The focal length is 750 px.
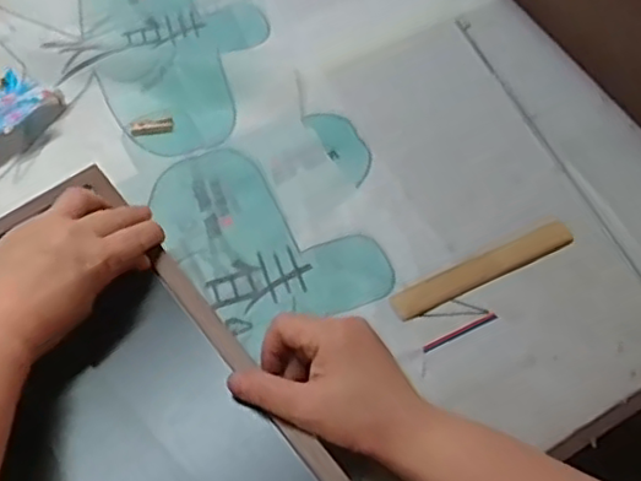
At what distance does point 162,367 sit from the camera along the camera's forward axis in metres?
0.46

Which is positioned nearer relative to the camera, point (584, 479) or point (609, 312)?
point (584, 479)

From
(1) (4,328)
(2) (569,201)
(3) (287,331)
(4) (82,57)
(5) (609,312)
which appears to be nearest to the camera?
(1) (4,328)

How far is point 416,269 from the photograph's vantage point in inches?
21.39

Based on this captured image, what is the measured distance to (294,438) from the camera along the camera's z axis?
43.3 cm

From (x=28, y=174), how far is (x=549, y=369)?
1.388ft

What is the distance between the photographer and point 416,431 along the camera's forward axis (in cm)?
42.7

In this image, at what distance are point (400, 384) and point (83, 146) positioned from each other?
0.34 meters

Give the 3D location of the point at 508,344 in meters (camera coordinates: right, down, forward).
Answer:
(0.127, 0.070, 0.511)

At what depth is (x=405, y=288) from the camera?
0.53 metres

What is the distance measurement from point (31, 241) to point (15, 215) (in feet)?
0.29

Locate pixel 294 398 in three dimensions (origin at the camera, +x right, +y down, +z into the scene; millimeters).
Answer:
(-15, 90, 426)

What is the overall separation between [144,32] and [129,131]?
127mm

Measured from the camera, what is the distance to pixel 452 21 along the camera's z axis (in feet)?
2.28

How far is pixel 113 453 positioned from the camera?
1.425 ft

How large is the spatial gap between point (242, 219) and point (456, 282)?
0.545 ft

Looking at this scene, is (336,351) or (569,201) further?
(569,201)

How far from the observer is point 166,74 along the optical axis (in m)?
0.64

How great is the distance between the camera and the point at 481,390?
0.49m

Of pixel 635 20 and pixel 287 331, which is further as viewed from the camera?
pixel 635 20

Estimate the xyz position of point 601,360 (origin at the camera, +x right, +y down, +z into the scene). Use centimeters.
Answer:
(18.7, 8.0, 50.7)

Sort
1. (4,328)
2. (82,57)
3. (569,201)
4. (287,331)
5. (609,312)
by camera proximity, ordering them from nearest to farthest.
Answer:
1. (4,328)
2. (287,331)
3. (609,312)
4. (569,201)
5. (82,57)

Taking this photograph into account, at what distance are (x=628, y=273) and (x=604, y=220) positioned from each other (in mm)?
47
